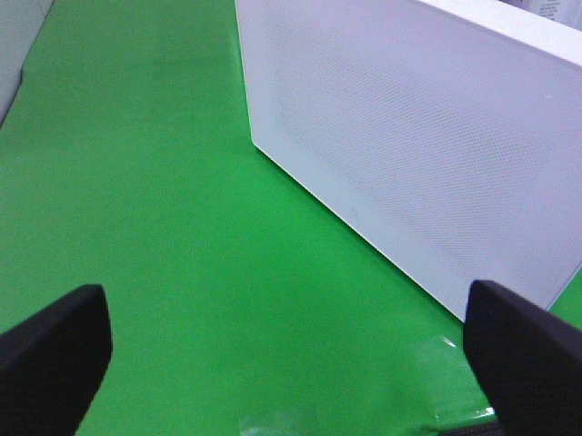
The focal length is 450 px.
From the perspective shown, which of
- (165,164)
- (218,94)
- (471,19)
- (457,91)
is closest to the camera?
(471,19)

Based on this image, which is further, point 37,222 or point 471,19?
point 37,222

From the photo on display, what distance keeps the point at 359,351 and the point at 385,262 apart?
95mm

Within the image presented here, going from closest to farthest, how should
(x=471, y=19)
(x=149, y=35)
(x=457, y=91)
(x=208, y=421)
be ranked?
(x=471, y=19) < (x=457, y=91) < (x=208, y=421) < (x=149, y=35)

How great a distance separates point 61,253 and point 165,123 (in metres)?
0.221

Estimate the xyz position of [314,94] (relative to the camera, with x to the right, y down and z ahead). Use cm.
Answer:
(2.2, -9.3, 39.9)

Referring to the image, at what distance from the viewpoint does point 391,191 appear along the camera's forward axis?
1.238 feet

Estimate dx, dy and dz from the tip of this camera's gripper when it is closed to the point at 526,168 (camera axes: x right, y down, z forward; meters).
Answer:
(0.138, -0.049, 0.142)

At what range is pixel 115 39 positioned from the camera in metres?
0.770

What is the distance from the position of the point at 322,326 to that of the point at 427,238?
0.391 feet

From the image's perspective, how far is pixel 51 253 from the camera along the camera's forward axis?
0.463 meters

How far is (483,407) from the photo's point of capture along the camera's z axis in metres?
0.345

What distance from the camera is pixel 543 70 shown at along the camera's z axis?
0.750ft

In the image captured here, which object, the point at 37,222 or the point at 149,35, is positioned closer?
the point at 37,222

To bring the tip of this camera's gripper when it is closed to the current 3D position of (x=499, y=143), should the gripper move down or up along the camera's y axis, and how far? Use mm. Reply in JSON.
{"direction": "up", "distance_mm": 64}

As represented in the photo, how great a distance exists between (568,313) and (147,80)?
60.6cm

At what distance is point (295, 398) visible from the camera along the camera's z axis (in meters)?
0.355

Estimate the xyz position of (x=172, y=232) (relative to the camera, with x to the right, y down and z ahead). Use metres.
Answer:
(-0.124, 0.037, 0.475)

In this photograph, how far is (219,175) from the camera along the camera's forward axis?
531 mm

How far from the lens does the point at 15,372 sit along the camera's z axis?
81 millimetres

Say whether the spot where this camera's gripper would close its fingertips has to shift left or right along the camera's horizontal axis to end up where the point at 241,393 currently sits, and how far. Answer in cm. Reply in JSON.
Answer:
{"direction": "left", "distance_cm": 3.8}

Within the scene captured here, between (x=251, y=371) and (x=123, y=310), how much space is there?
135mm

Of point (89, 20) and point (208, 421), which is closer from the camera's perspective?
point (208, 421)

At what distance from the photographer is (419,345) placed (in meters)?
0.380

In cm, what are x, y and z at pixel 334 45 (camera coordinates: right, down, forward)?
(3.5, -11.8, 34.8)

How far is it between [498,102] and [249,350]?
0.888 feet

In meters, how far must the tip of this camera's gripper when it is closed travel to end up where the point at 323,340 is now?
0.282
